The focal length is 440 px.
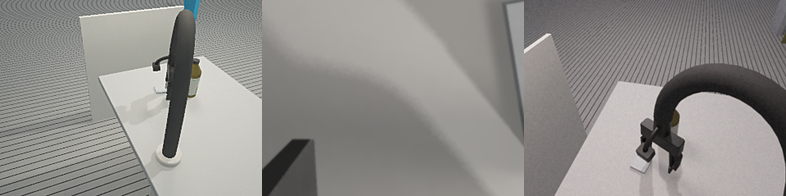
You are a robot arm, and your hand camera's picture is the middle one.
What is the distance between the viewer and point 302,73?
15.3 centimetres

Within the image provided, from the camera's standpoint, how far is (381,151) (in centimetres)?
15.8

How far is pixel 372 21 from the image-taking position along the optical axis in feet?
0.477

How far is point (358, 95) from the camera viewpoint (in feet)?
0.503

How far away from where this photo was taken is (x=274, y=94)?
6.14 inches

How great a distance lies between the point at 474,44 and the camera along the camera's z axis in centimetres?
14.4
